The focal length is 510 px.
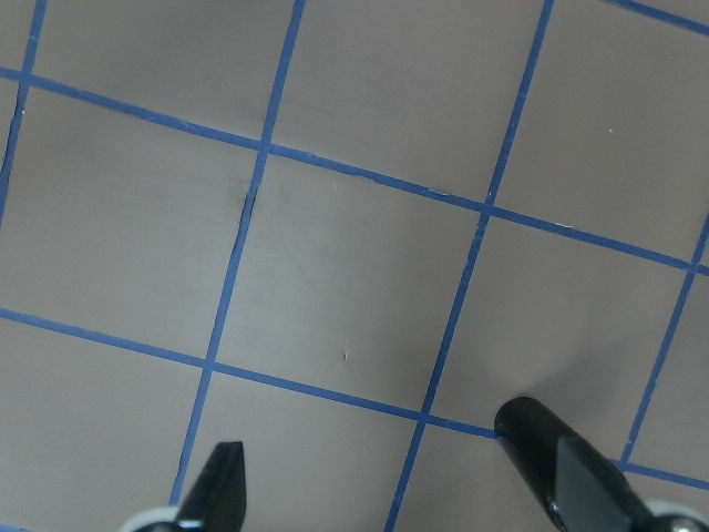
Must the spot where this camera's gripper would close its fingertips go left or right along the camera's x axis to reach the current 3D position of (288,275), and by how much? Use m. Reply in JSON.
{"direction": "left", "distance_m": 0.086}

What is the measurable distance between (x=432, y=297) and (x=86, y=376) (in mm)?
377

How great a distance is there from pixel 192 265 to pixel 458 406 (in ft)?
1.068

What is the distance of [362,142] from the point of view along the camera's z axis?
0.527 m

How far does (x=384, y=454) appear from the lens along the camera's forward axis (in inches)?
22.49

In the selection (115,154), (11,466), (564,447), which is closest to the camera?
(564,447)

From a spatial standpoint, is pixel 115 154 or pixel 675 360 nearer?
pixel 115 154

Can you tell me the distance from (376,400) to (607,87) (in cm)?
41.2

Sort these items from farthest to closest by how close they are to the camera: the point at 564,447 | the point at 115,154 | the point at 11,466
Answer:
the point at 11,466 → the point at 115,154 → the point at 564,447

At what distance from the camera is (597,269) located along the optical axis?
556 millimetres

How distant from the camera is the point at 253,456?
22.19 inches

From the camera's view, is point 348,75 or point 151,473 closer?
point 348,75

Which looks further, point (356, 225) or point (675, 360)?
point (675, 360)

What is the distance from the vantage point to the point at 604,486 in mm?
119

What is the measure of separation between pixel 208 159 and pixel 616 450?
21.80 inches

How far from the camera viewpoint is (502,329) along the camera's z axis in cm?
56.0

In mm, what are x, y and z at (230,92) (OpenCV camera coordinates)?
(-129, -173, 514)

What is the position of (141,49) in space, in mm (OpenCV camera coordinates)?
(-215, -213, 504)

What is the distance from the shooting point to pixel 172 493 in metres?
0.564

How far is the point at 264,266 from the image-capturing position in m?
0.538

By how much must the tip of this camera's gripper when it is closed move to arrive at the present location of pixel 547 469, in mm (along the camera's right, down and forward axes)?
(151, 119, 283)

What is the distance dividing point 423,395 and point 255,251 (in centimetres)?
24.1

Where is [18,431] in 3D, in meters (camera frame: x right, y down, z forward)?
(-0.366, 0.179, 0.547)

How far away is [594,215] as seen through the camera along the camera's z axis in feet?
1.800

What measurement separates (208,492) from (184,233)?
0.445 m

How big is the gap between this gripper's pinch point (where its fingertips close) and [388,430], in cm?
42.7

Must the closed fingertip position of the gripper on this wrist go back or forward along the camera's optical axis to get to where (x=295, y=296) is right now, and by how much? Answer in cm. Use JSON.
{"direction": "forward", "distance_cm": 38.3}
